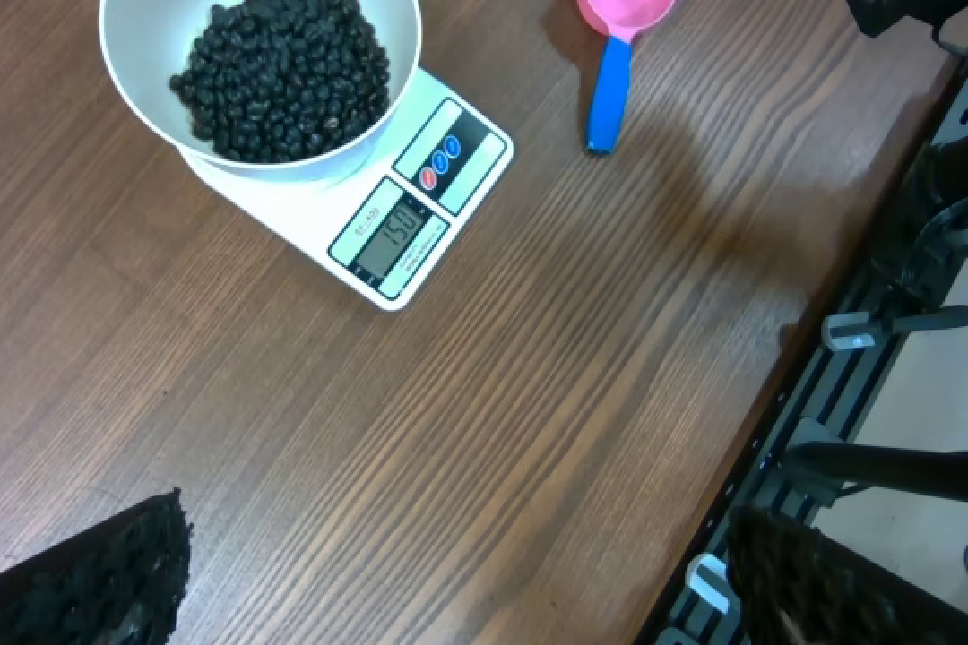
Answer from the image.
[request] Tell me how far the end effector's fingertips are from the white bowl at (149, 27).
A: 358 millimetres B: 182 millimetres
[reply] A
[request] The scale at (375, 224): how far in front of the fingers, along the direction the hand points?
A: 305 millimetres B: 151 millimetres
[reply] A
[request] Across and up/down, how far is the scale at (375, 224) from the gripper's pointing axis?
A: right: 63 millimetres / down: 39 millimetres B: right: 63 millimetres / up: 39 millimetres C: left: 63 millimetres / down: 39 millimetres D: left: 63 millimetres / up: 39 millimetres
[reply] C
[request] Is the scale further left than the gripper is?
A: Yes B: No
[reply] A
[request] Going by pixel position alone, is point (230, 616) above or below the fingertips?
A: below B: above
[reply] A
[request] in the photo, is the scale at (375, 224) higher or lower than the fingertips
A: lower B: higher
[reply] B
